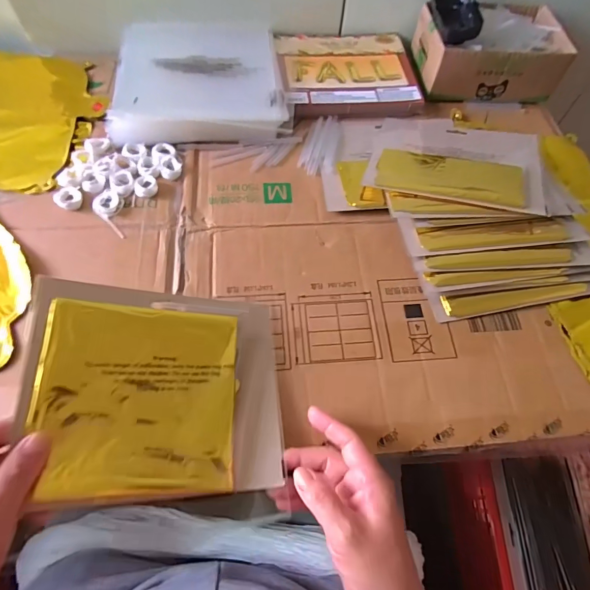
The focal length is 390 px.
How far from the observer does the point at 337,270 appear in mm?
417

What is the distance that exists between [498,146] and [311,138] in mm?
238

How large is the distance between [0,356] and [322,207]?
35.4 cm

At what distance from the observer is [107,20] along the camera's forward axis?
1.830ft

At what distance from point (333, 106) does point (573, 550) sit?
0.682 meters

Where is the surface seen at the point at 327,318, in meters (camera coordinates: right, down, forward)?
(0.033, 0.024, 0.393)

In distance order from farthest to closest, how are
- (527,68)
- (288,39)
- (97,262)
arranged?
(288,39) > (527,68) > (97,262)

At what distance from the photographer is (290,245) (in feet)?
1.406

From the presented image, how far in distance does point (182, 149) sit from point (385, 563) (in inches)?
18.79

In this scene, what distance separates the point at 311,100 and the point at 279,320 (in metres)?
0.320

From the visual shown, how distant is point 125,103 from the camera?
483 millimetres

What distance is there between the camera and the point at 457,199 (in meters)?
0.423

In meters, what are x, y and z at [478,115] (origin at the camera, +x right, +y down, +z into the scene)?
(0.263, -0.257, 0.554)

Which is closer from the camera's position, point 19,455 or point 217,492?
point 19,455

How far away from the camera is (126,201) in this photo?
0.445 metres

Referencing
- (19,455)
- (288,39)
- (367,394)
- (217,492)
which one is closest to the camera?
(19,455)

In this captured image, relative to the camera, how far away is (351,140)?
19.92 inches

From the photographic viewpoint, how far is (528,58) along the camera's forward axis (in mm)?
512

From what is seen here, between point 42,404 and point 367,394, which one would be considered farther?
point 367,394

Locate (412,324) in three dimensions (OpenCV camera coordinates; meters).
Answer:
(0.120, 0.030, 0.393)

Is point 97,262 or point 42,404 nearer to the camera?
point 42,404

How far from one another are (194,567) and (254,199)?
412 mm

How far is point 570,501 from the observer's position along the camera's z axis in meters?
0.554
